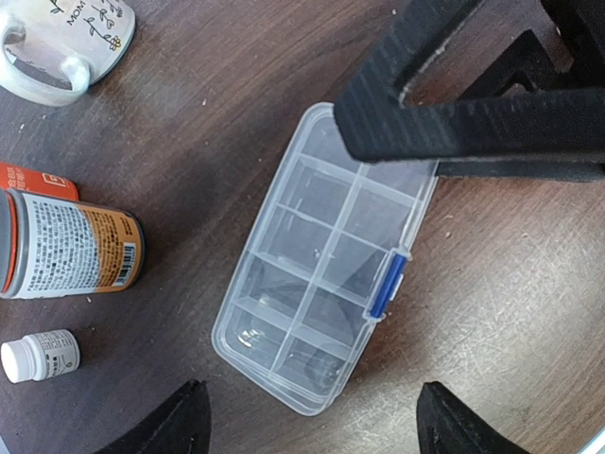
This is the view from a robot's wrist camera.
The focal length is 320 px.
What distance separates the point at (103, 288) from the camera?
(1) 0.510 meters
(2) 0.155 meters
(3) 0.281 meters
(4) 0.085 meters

2

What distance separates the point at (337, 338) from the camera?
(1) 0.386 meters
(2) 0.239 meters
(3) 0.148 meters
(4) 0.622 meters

3

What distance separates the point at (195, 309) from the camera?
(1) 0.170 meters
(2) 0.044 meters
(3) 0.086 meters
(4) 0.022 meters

1

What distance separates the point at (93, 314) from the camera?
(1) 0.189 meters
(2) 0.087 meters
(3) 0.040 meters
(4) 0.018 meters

1

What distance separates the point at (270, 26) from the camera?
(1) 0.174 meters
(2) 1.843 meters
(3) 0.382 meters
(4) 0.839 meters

1

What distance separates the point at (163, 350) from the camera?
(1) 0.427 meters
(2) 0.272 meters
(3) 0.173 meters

3

